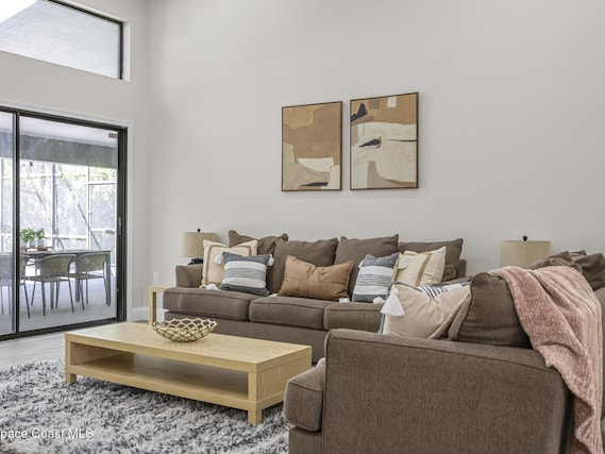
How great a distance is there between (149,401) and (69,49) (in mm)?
3813

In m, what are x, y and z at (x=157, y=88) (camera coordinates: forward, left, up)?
(6.46, 1.54, 1.47)

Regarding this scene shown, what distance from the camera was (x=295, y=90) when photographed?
561 centimetres

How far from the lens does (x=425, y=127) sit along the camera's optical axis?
16.4ft

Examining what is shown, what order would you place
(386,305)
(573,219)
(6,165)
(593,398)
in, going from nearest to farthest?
1. (593,398)
2. (386,305)
3. (573,219)
4. (6,165)

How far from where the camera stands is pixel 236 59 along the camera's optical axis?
5944 millimetres

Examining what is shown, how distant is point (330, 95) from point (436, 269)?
6.33 feet

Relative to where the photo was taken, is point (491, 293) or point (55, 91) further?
point (55, 91)

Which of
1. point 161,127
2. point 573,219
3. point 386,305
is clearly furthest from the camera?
point 161,127

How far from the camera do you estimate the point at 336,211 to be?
5.41m

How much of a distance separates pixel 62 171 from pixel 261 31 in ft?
7.63

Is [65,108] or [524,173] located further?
[65,108]

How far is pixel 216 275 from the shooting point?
5.30 m

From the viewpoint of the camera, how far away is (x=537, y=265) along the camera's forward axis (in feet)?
8.51

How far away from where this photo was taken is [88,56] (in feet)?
19.7

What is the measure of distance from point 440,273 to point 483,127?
123 cm

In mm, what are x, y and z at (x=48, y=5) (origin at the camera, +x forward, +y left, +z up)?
(5641, 2365, 2058)

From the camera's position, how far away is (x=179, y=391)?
3.30 m

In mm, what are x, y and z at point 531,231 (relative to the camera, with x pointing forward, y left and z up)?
(4573, -1694, -32)

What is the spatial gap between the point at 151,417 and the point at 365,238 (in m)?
2.61

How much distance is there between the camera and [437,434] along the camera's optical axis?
196cm

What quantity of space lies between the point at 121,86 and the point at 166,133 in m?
0.64

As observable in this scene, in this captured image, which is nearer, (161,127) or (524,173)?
(524,173)
